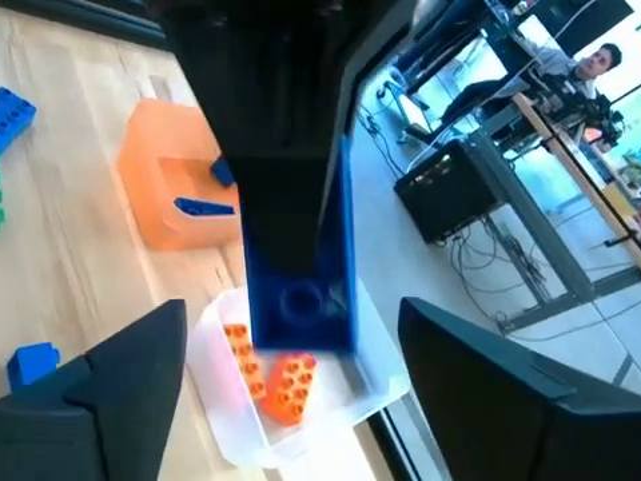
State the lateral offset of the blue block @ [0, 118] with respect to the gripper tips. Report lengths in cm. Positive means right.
-21.2
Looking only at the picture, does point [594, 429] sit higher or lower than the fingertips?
Lower
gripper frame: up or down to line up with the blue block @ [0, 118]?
up
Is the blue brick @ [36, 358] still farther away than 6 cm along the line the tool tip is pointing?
Yes
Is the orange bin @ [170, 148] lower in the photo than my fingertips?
No
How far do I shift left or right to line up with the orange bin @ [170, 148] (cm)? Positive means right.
-10.1
